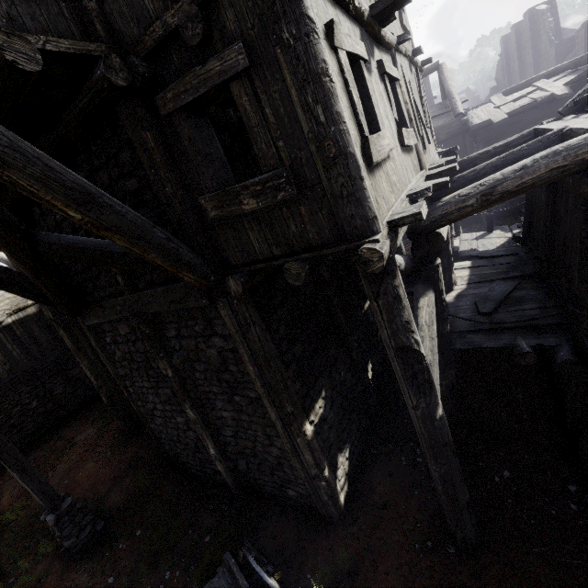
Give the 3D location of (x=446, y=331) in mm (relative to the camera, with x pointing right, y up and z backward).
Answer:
(2851, -698, -5512)

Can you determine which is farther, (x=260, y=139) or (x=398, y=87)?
(x=398, y=87)

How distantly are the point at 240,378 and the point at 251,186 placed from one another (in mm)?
3157

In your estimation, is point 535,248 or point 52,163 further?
point 535,248

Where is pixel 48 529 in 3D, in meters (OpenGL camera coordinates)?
(-6.44, -6.17, -7.70)

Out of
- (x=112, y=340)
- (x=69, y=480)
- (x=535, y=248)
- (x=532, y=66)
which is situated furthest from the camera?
(x=532, y=66)

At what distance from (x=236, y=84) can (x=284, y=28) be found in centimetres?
69

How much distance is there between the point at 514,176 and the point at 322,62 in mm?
3000

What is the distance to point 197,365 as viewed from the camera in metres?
5.50

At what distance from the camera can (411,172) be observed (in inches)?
223

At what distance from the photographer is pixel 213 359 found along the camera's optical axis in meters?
5.14

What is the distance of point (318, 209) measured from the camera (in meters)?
3.34

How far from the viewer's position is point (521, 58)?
30.3 metres

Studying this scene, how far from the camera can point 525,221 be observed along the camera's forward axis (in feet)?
26.5

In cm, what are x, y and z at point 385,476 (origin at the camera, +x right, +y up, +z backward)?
(193, -386, -622)

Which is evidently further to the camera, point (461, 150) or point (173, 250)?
point (461, 150)

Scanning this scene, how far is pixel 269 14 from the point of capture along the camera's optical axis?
2670 millimetres

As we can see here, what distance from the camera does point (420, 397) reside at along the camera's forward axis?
3.76 metres

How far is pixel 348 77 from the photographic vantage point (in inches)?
127

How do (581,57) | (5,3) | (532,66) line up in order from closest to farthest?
1. (5,3)
2. (581,57)
3. (532,66)

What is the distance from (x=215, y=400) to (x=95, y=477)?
21.0 ft

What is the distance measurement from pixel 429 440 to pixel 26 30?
6.45m

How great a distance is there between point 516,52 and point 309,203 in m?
42.6
